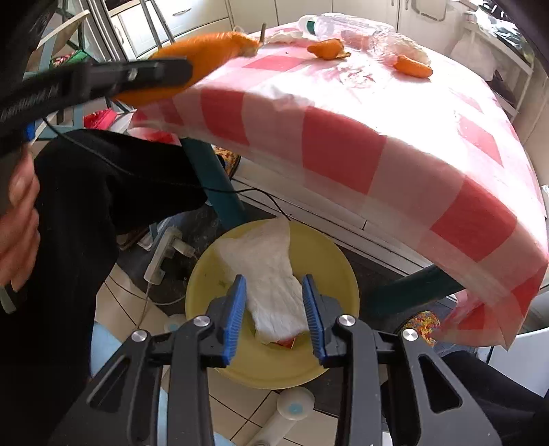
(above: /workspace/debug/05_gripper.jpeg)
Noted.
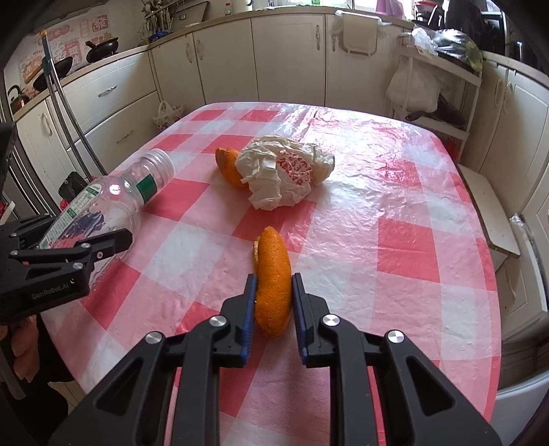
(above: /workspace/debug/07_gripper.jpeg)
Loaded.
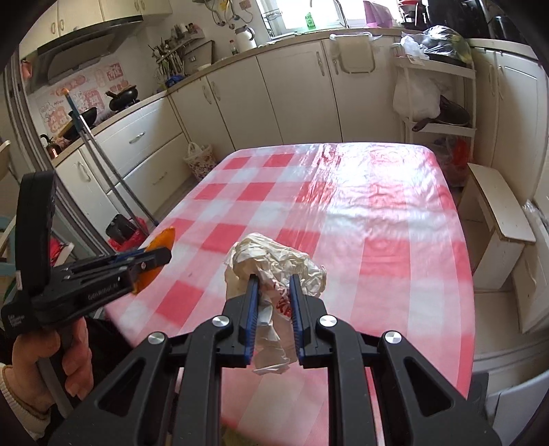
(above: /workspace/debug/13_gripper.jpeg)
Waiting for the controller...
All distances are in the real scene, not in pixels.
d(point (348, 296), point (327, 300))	2cm
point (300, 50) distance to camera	77cm
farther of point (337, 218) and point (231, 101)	point (231, 101)
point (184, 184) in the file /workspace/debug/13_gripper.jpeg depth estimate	145cm
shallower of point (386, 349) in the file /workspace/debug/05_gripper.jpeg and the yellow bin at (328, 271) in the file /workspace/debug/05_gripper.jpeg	point (386, 349) in the file /workspace/debug/05_gripper.jpeg
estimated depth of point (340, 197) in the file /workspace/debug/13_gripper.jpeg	29cm
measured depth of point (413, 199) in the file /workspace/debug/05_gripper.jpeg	12cm
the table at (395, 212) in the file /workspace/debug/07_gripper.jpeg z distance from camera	16cm
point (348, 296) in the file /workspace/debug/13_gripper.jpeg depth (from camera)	18cm
